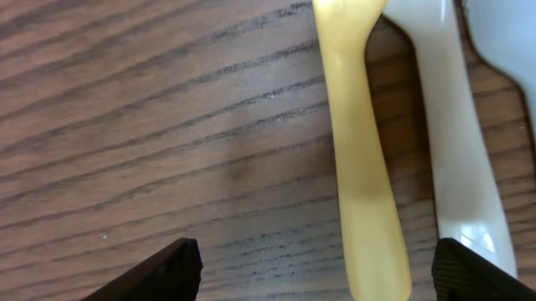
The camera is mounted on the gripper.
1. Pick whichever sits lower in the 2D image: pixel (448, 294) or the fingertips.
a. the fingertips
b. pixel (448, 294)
b.
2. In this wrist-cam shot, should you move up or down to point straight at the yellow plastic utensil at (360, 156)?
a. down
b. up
b.
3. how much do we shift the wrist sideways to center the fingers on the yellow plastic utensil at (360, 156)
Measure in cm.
1.6 centimeters right
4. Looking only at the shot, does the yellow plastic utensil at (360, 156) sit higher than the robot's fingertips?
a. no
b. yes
b.
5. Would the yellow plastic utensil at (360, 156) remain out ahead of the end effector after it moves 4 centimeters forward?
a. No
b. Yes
a.
